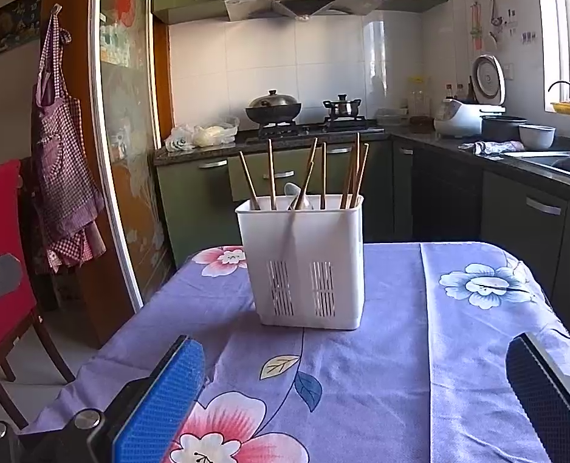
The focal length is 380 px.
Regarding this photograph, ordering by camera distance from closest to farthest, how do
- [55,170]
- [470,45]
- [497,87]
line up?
1. [55,170]
2. [497,87]
3. [470,45]

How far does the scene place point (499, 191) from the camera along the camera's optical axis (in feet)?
3.295

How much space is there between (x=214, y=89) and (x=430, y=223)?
1.606 m

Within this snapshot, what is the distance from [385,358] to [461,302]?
0.160 m

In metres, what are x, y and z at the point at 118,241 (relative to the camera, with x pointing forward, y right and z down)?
(1.383, -0.663, 0.036)

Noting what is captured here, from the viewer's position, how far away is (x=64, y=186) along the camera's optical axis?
124.7 centimetres

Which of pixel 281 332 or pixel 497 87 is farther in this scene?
pixel 497 87

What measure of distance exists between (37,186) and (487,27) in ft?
7.604

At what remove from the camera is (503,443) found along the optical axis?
9.55 inches

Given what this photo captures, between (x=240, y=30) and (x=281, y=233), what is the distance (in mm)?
2226

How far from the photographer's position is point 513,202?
939mm

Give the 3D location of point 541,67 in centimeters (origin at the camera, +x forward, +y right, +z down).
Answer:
(130.5, 114.0, -77.9)

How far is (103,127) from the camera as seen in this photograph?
126.3 centimetres

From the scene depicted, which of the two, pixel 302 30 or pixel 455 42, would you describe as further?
pixel 302 30

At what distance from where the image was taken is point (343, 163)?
192.9 centimetres

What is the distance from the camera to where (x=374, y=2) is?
1.884 metres

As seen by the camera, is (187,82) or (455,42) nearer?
(455,42)

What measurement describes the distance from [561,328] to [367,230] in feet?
5.678

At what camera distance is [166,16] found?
1.908 meters

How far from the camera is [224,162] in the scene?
1.888m

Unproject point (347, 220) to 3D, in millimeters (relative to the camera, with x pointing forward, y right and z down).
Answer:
(395, 67, -12)

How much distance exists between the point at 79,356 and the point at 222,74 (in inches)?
73.30

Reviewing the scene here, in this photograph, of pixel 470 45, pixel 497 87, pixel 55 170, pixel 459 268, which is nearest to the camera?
pixel 459 268
